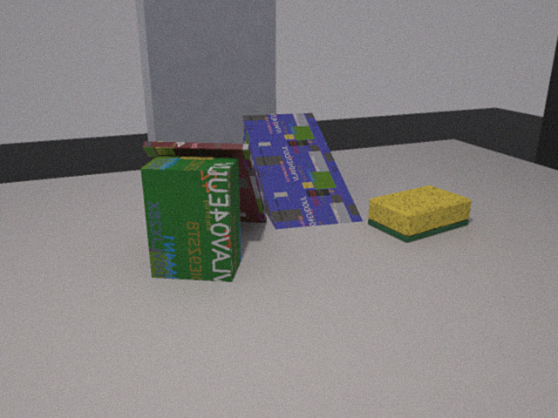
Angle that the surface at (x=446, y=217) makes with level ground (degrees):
90
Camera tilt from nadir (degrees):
70
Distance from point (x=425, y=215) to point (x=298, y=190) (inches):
5.5
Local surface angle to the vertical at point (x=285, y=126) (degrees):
67
